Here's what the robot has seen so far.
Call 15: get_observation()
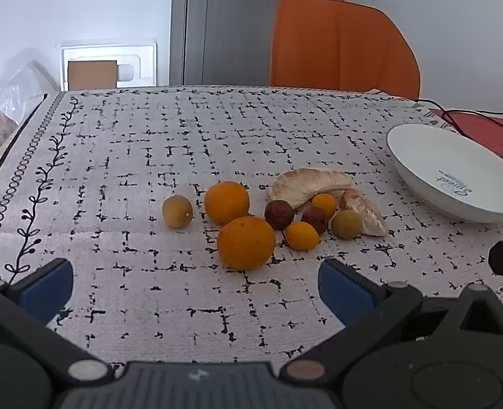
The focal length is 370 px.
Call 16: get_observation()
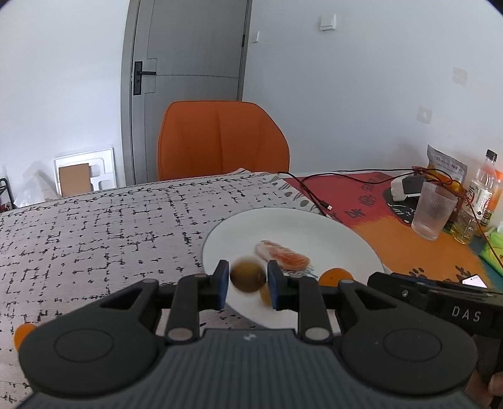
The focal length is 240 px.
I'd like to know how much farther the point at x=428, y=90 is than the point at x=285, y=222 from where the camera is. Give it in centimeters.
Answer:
19.6 centimetres.
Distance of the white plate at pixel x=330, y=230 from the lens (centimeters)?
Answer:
30.8 centimetres.
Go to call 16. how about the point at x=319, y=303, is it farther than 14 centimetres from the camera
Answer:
No.
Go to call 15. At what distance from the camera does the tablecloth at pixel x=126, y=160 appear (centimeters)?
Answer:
37.4 centimetres.
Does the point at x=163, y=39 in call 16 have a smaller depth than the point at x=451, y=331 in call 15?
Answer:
No.
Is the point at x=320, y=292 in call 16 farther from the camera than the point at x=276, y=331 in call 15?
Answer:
No.
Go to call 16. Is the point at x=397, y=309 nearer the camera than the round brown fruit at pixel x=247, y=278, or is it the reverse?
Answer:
The point at x=397, y=309.
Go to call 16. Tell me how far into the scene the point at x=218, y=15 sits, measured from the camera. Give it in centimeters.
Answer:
121.6 centimetres.
